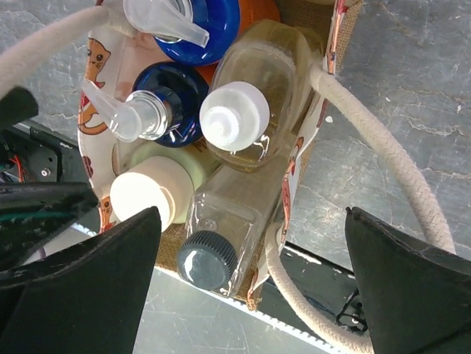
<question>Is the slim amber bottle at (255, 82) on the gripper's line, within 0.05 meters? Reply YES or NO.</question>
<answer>YES.</answer>
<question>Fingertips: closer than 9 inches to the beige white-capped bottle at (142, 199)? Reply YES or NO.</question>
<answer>YES.</answer>
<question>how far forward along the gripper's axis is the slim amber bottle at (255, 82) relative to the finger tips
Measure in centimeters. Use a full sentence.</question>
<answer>Measured along the approach axis, the fingertips are short of the slim amber bottle at (255, 82) by 6.5 centimeters.</answer>
